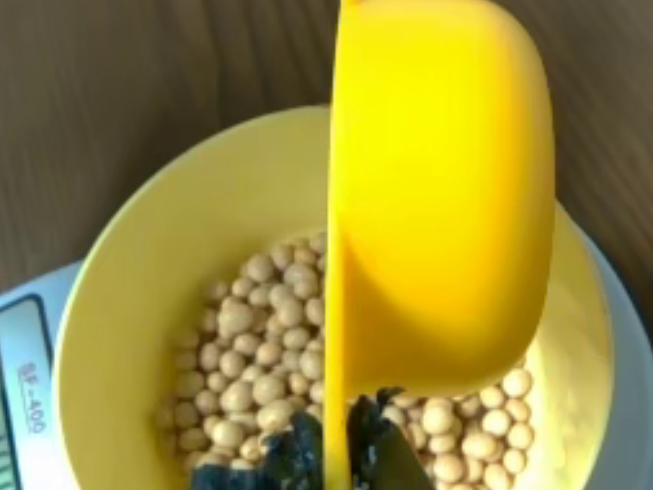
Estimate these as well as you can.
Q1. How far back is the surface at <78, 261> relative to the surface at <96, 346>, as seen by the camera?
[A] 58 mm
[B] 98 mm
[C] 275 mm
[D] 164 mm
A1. [B]

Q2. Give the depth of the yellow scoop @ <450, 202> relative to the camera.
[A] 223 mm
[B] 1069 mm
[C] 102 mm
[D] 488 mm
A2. [C]

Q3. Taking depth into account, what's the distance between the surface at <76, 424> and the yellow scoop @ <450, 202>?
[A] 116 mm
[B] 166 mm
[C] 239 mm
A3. [A]

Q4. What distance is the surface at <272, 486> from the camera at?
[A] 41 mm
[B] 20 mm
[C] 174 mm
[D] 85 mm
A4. [D]

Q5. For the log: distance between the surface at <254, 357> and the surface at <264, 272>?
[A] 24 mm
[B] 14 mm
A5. [A]

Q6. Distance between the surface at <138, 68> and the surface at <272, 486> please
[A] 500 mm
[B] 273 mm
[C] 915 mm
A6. [B]

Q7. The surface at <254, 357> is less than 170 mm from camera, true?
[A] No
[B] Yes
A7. [A]

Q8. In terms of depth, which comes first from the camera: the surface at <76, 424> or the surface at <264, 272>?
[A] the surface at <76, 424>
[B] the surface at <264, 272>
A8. [A]

